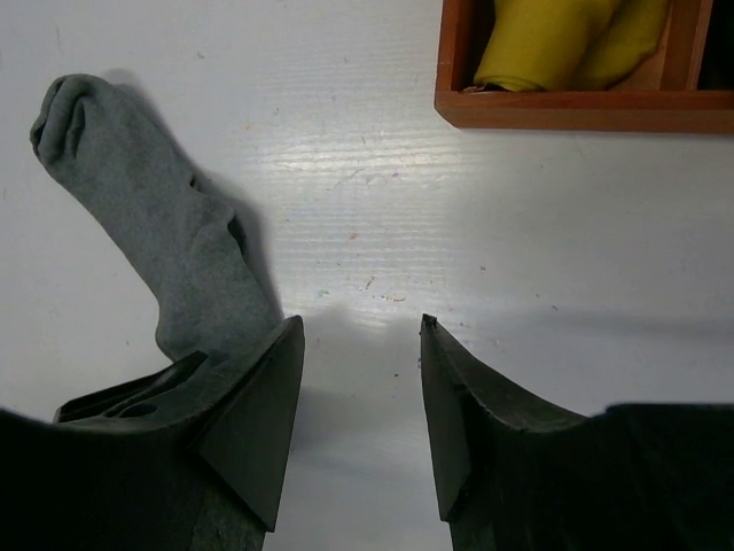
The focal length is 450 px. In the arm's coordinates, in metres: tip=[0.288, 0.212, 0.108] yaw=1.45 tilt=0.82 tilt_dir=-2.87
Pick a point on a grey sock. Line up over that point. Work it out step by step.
Grey sock: at (98, 146)
Going straight down, the gripper lands at: (439, 286)
Offset right in the picture: about -0.226 m
Offset up in the picture: about 0.082 m
Picture right, in the arm's axes = (cos(yaw), sin(yaw)) = (cos(1.45), sin(1.45)) = (0.121, 0.993)
Picture up, in the arm's axes = (-sin(yaw), cos(yaw)) = (-0.993, 0.121)
Move = offset right * picture right + offset up * picture up = -0.226 * (0.121, 0.993) + 0.082 * (-0.993, 0.121) = (-0.109, -0.214) m
Target = tip + move = (0.288, 0.212) + (-0.109, -0.214) = (0.179, -0.002) m
Distance to move = sqrt((-0.109)^2 + (-0.214)^2) = 0.240 m
Lined up before the move (within 0.02 m)? 0.240 >= 0.02, so no
